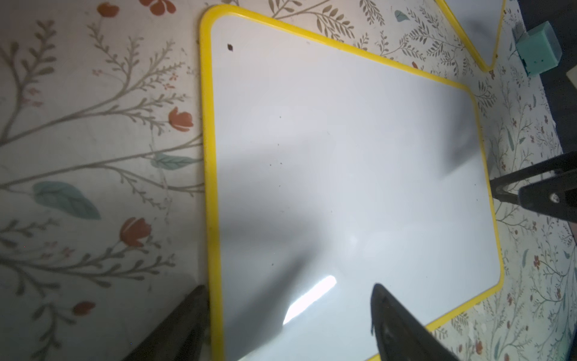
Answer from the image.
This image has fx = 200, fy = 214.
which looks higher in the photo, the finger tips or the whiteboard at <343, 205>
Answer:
The whiteboard at <343, 205>
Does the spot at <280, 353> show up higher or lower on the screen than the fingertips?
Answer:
Lower
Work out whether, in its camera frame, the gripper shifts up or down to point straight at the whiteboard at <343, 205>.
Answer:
Up
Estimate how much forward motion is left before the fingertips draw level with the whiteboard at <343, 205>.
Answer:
5.5 centimeters
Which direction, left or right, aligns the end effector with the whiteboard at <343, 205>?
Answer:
Right
